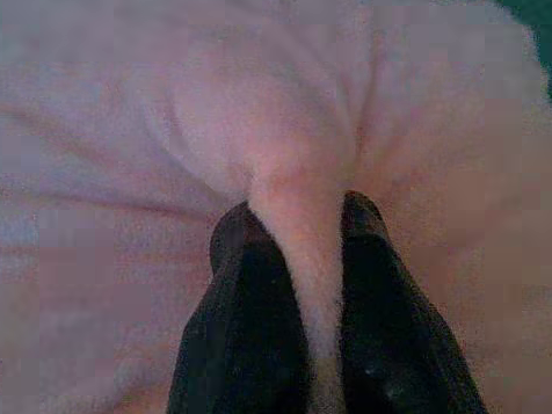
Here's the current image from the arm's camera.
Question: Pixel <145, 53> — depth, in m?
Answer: about 0.118 metres

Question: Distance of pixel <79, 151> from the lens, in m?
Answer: about 0.111 metres

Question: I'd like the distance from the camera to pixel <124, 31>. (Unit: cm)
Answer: about 12.6 centimetres

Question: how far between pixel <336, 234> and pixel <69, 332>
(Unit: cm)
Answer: about 5.8 centimetres

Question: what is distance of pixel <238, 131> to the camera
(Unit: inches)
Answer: about 3.5 inches

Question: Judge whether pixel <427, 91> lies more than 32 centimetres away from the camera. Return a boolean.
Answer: false

